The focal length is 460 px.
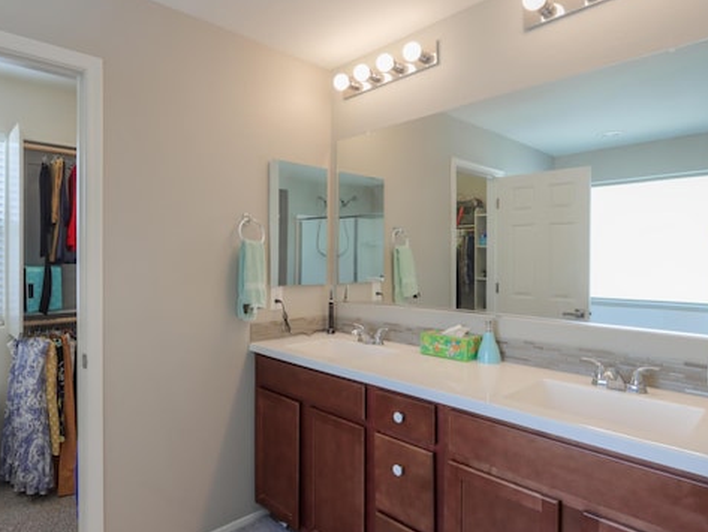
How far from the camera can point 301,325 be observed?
2.59 m

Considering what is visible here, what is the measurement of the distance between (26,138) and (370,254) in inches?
90.3

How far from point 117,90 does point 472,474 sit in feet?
6.46

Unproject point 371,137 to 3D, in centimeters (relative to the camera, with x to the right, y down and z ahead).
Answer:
(9, -70, 250)

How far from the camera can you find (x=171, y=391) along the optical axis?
6.64 feet

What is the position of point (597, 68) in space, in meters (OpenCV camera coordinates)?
(0.89, -0.72, 1.74)

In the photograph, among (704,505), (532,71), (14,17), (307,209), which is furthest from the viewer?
(307,209)

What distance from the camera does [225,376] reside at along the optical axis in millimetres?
2224

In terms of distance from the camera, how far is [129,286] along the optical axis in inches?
73.7

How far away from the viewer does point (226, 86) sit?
219cm

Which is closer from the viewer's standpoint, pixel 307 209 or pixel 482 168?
pixel 482 168

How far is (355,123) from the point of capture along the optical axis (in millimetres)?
2587

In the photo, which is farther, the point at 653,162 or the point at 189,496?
the point at 189,496

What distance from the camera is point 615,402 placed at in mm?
1600

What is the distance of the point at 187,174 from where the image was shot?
2052mm

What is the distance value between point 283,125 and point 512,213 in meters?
1.26

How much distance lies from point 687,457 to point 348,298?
5.75 ft

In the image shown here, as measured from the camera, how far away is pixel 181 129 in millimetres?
2024

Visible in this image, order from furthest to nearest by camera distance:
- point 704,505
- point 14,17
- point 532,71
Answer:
point 532,71 → point 14,17 → point 704,505

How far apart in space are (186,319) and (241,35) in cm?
143

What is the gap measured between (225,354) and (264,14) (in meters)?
1.62

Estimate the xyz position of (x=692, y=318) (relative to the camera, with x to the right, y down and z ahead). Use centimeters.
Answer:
(109, 17, 159)

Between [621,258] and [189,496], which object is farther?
[189,496]
